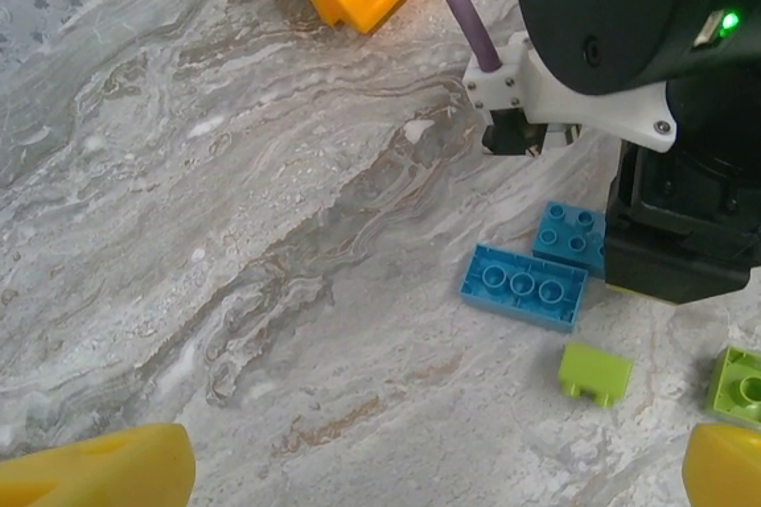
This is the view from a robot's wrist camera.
Which is in closer range of the fingertips, the green brick at [756, 387] or the lime green lego at [588, 370]?
lime green lego
Do we move right or left to line up with the light blue brick at [523, 288]?
right
Forward gap along the gripper's axis between gripper tips and the light blue brick at [523, 288]? In cm, please. Just the number.
18.1
